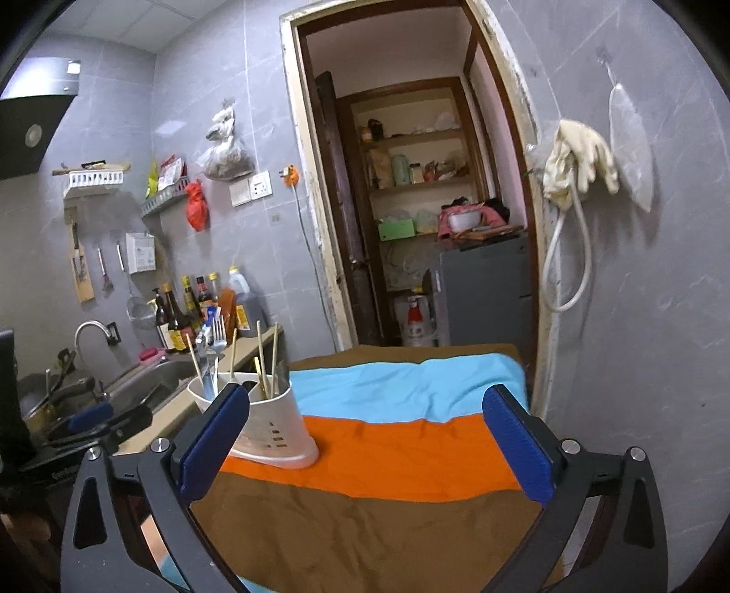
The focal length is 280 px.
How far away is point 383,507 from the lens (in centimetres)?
25.7

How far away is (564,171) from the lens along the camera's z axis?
51.5cm

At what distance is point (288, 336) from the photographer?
1011mm

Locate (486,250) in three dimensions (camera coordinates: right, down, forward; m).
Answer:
(0.539, -0.236, 1.118)

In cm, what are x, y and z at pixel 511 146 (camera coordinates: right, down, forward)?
(79.9, -84.7, 117.4)

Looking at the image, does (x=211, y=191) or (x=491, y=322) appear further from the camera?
(x=491, y=322)

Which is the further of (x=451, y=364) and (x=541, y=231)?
(x=541, y=231)

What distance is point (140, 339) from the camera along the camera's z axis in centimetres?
85.9

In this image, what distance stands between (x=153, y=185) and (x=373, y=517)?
1.261 metres

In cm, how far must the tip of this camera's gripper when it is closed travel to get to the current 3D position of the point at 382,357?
47.8

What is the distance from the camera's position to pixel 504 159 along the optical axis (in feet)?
4.414

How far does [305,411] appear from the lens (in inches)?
18.33

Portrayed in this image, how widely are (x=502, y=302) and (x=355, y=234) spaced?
86.3 centimetres

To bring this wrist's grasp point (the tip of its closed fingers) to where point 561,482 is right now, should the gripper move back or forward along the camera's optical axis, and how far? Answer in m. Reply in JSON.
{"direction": "back", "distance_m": 0.080}

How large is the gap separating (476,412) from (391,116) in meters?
2.202

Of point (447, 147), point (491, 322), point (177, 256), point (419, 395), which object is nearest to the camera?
point (419, 395)

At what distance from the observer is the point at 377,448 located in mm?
365

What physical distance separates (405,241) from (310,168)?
1350 millimetres

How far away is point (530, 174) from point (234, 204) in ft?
3.301

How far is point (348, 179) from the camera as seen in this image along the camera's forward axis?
1463 millimetres

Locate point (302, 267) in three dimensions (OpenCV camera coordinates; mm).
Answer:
(-198, -124, 918)

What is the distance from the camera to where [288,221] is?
2.881 feet

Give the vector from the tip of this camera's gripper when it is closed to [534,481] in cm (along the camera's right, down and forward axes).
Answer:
(5.3, 1.8, -6.7)

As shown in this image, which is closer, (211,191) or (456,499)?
(456,499)

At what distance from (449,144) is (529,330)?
4.965 ft

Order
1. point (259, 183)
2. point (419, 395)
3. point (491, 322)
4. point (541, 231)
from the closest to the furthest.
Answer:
1. point (419, 395)
2. point (541, 231)
3. point (259, 183)
4. point (491, 322)

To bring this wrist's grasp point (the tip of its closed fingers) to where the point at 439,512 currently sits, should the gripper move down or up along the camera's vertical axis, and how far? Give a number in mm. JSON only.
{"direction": "down", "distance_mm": 190}
